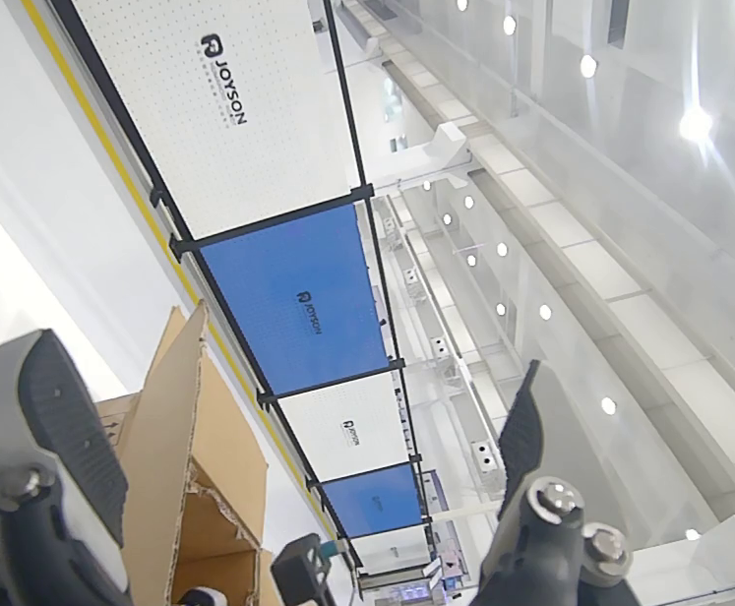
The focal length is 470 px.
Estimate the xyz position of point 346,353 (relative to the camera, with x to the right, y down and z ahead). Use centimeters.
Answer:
(-14.4, 36.5, 338.8)

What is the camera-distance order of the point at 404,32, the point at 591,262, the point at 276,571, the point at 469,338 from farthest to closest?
1. the point at 404,32
2. the point at 469,338
3. the point at 591,262
4. the point at 276,571

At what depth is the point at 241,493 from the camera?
53.0 centimetres

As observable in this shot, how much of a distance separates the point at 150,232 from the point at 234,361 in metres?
1.12

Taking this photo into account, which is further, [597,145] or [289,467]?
[597,145]

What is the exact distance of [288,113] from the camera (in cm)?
229.8

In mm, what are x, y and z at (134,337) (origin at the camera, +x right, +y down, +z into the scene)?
(-987, 143, 1880)

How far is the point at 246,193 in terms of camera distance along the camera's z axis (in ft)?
8.23

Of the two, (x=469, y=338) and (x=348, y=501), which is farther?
(x=469, y=338)

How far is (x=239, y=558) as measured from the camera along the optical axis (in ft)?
1.79

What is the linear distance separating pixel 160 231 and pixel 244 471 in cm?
224.7

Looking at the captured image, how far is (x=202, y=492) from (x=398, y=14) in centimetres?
1470.0

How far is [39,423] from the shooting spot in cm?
7.6

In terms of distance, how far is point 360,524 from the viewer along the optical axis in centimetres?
501.4

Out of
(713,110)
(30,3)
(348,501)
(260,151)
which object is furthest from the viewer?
(713,110)

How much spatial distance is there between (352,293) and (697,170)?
690.7cm

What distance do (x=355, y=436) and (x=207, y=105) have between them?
9.271 ft

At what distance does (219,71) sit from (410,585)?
21.489 feet

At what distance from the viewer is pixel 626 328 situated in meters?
8.09

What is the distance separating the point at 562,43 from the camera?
30.312 ft

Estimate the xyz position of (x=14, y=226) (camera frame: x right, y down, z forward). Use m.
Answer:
(-1.078, -0.244, 1.306)

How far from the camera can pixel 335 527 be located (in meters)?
4.95

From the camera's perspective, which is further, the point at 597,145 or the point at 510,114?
the point at 510,114
